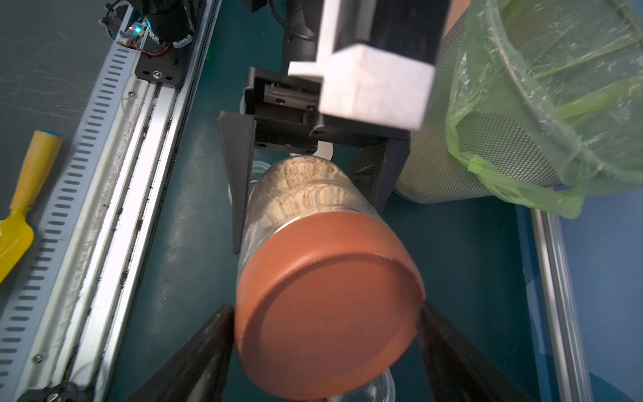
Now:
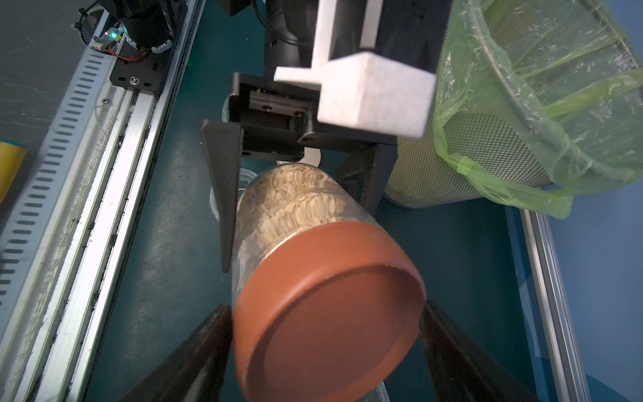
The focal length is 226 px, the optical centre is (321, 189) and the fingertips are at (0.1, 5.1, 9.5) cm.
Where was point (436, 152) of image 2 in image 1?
[448, 150]
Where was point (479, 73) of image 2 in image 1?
[494, 74]
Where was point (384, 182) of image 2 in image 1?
[394, 178]
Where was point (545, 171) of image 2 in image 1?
[555, 172]
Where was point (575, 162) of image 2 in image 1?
[586, 164]
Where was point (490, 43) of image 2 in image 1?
[505, 45]
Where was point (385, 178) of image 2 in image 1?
[396, 174]
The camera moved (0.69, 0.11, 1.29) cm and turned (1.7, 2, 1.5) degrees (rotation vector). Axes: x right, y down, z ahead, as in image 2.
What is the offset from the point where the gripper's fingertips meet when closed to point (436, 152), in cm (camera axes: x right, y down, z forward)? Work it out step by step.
In image 1: (448, 150)
Lens distortion: small
Corrected for the turn = (448, 150) rotated by (-1.7, -2, -1.5) degrees = (436, 154)
Disparity in y = 154 - 152 = 2 px, too small to triangulate
Estimated depth ≈ 27.9 cm
Right of the camera ≈ 14.2 cm
Down from the camera ≈ -4.3 cm
From the fingertips = (right, down, depth) - fingertips = (14.2, -4.3, 27.9) - (0.1, 5.1, 9.5) = (14.1, -9.4, 18.4) cm
Is that point where the fingertips would close? no
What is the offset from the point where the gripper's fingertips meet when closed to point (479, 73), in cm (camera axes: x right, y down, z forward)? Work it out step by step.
In image 1: (494, 74)
Lens distortion: small
Corrected for the turn = (494, 74) rotated by (-1.7, -2, -1.5) degrees = (477, 81)
Disparity in y = 81 - 73 = 8 px, too small to triangulate
Estimated depth ≈ 19.5 cm
Right of the camera ≈ 13.7 cm
Down from the camera ≈ -9.4 cm
From the fingertips = (right, down, depth) - fingertips = (13.7, -9.4, 19.5) - (0.1, 5.1, 9.5) = (13.6, -14.5, 10.0) cm
Is that point where the fingertips would close? no
